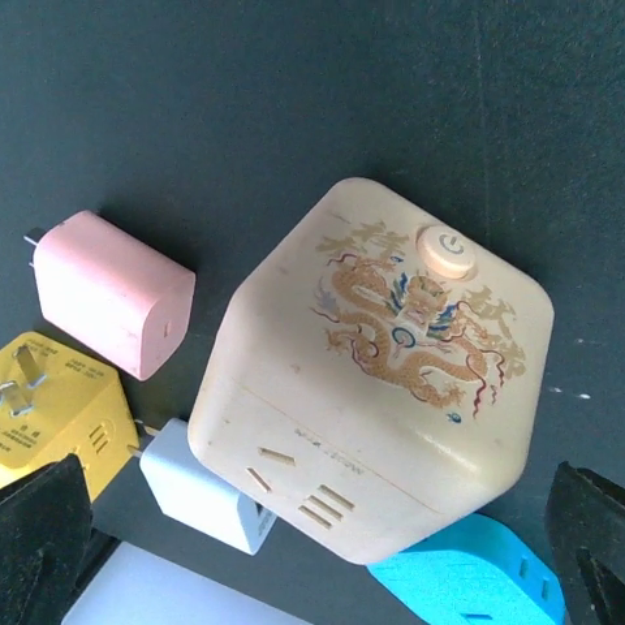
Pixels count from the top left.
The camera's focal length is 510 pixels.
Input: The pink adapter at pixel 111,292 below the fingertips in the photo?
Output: No
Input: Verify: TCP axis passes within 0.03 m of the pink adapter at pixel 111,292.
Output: No
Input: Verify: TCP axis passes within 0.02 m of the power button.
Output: No
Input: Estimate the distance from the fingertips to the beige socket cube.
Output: Around 0.03 m
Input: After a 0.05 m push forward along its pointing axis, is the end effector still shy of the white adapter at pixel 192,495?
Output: Yes
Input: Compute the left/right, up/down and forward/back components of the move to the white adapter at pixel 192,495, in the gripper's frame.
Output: 0.05 m to the left, 0.09 m down, 0.09 m forward
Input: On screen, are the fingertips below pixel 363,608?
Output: No
